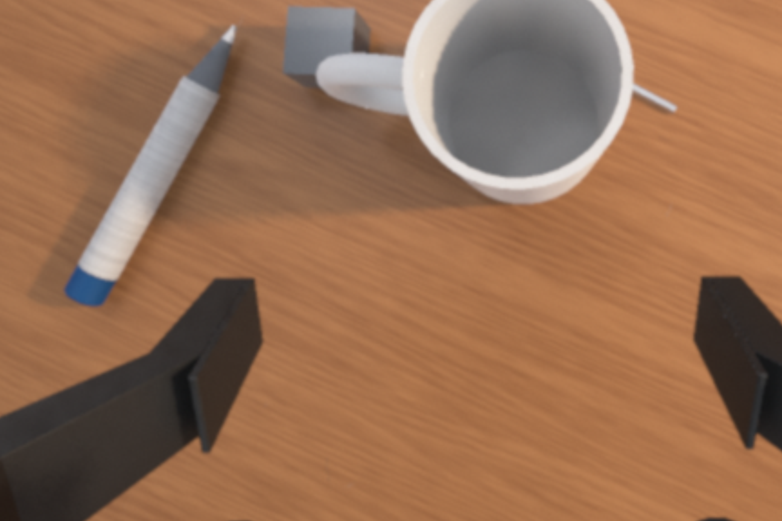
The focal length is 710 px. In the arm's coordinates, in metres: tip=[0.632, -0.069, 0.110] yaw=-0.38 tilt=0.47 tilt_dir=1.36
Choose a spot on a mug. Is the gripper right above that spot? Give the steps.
Mug: at (504, 80)
Going straight down, the gripper lands at: (514, 267)
Error right in the picture ≈ -0.003 m
Error up in the picture ≈ 0.075 m
Picture right, in the arm's axes = (cos(yaw), sin(yaw)) = (cos(-0.38), sin(-0.38)) = (0.929, -0.371)
Picture up, in the arm's axes = (-sin(yaw), cos(yaw)) = (0.371, 0.929)
Move = error right × picture right + error up × picture up = -0.003 × (0.929, -0.371) + 0.075 × (0.371, 0.929) = (0.025, 0.071) m
Goal = tip + move = (0.632, -0.069) + (0.025, 0.071) = (0.657, 0.002) m
Length of the move = √(0.025² + 0.071²) = 0.075 m
Lined up (within 0.02 m)? 0.075 ≥ 0.02, so no
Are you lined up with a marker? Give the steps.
Marker: at (149, 178)
Going straight down, the gripper lands at: (514, 267)
Error right in the picture ≈ -0.145 m
Error up in the picture ≈ 0.036 m
Picture right, in the arm's axes = (cos(yaw), sin(yaw)) = (cos(-0.38), sin(-0.38)) = (0.929, -0.371)
Picture up, in the arm's axes = (-sin(yaw), cos(yaw)) = (0.371, 0.929)
Move = error right × picture right + error up × picture up = -0.145 × (0.929, -0.371) + 0.036 × (0.371, 0.929) = (-0.121, 0.087) m
Goal = tip + move = (0.632, -0.069) + (-0.121, 0.087) = (0.511, 0.018) m
Length of the move = √((-0.121)² + 0.087²) = 0.149 m
Lined up (within 0.02 m)? 0.149 ≥ 0.02, so no
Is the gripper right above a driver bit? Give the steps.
Driver bit: at (654, 98)
Going straight down, the gripper lands at: (514, 267)
Error right in the picture ≈ 0.056 m
Error up in the picture ≈ 0.068 m
Picture right, in the arm's axes = (cos(yaw), sin(yaw)) = (cos(-0.38), sin(-0.38)) = (0.929, -0.371)
Picture up, in the arm's axes = (-sin(yaw), cos(yaw)) = (0.371, 0.929)
Move = error right × picture right + error up × picture up = 0.056 × (0.929, -0.371) + 0.068 × (0.371, 0.929) = (0.077, 0.042) m
Goal = tip + move = (0.632, -0.069) + (0.077, 0.042) = (0.709, -0.027) m
Length of the move = √(0.077² + 0.042²) = 0.088 m
Lined up (within 0.02 m)? 0.088 ≥ 0.02, so no
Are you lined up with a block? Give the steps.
Block: at (321, 40)
Going straight down, the gripper lands at: (514, 267)
Error right in the picture ≈ -0.072 m
Error up in the picture ≈ 0.086 m
Picture right, in the arm's axes = (cos(yaw), sin(yaw)) = (cos(-0.38), sin(-0.38)) = (0.929, -0.371)
Picture up, in the arm's axes = (-sin(yaw), cos(yaw)) = (0.371, 0.929)
Move = error right × picture right + error up × picture up = -0.072 × (0.929, -0.371) + 0.086 × (0.371, 0.929) = (-0.035, 0.107) m
Goal = tip + move = (0.632, -0.069) + (-0.035, 0.107) = (0.597, 0.038) m
Length of the move = √((-0.035)² + 0.107²) = 0.113 m
Lined up (within 0.02 m)? 0.113 ≥ 0.02, so no
